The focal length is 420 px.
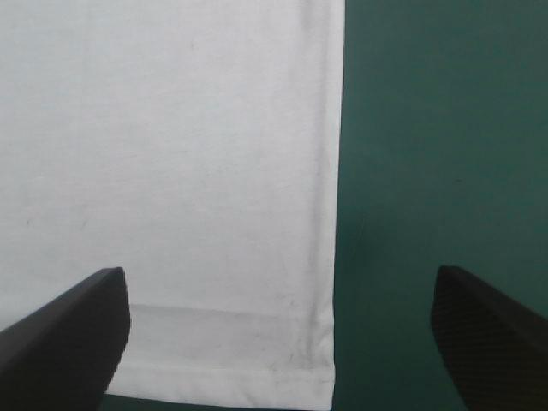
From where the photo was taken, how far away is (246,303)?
250 mm

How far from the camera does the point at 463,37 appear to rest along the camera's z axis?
0.246 meters

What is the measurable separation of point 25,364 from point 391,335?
0.703 feet

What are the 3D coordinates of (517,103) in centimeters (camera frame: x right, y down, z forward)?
(14.0, -4.7, 24.4)

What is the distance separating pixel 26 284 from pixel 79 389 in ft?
0.632

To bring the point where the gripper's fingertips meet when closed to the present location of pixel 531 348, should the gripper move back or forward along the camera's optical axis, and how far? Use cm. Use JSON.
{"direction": "back", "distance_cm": 4.3}

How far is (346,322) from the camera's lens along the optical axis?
0.821 feet

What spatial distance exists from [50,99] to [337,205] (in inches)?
7.28

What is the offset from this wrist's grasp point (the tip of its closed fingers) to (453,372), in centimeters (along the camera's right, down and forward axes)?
(4.5, 1.6, -1.2)

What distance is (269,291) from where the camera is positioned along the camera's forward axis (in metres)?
0.249

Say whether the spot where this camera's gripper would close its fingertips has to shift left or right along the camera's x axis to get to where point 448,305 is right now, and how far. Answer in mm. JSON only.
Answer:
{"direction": "right", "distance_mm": 45}

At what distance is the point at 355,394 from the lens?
0.249m

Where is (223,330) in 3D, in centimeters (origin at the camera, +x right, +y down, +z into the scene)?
(-3.0, 8.6, 25.2)

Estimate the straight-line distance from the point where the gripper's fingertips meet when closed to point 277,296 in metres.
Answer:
0.131

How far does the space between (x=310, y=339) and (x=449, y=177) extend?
0.124m

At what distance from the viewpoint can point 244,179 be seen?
0.817 ft

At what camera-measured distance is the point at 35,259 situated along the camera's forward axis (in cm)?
25.5

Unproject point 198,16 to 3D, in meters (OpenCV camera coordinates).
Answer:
(-0.044, -0.100, 0.251)

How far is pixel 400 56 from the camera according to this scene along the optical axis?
9.79 inches

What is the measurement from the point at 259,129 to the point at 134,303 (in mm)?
128

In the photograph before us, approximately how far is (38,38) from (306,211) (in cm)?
19.5

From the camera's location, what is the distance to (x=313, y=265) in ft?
0.820
